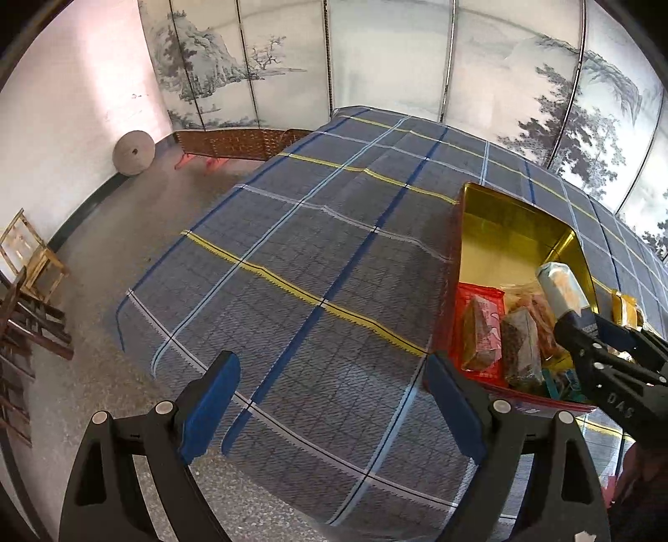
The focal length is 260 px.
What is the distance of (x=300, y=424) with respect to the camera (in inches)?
6.62

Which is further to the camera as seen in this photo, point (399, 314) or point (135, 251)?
point (135, 251)

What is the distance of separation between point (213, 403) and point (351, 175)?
1.127ft

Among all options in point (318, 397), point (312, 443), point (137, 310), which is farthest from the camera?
point (137, 310)

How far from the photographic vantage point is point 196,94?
115.4 cm

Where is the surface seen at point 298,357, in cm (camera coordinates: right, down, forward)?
(-2.8, 6.0, 20.0)

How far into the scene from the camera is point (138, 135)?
1635mm

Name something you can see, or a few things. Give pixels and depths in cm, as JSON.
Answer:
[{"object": "tin", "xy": [501, 217], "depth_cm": 27.1}]

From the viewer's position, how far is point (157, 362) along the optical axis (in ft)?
0.634

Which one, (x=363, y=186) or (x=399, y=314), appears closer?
(x=399, y=314)

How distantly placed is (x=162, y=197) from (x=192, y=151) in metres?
0.461

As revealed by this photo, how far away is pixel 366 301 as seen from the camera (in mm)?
228

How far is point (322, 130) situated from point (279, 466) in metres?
0.542

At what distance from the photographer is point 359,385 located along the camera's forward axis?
185mm

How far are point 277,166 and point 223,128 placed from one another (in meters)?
1.404

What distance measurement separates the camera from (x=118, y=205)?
155.7cm

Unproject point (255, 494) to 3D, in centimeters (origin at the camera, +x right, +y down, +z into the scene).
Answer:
(-23.7, 64.7, 56.3)

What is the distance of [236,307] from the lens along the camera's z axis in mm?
228
